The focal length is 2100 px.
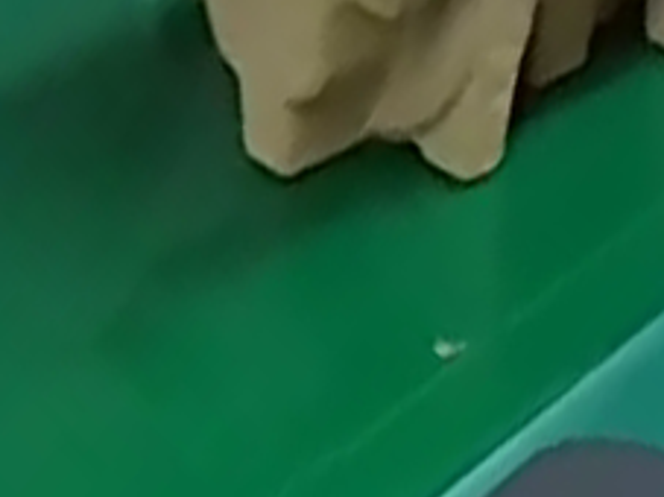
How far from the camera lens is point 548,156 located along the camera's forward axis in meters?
0.732

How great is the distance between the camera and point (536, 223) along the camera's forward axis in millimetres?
723

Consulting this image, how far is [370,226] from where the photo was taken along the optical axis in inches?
27.89

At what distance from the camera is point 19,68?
1.455 m

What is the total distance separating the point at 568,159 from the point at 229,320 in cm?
13.8

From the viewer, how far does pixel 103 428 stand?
688 millimetres

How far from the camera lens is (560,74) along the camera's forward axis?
2.381 feet

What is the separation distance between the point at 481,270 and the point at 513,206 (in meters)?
0.034

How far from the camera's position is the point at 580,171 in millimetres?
748

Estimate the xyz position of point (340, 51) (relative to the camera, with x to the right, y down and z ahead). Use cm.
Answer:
(0.3, -6.1, 64.4)

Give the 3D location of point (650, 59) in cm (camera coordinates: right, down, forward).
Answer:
(11.6, -6.9, 76.5)

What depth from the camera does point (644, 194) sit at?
0.777 metres

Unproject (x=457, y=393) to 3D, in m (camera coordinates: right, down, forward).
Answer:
(0.040, 0.046, 0.663)

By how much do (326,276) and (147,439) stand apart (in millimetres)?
79

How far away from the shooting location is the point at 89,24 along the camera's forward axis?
1402 mm
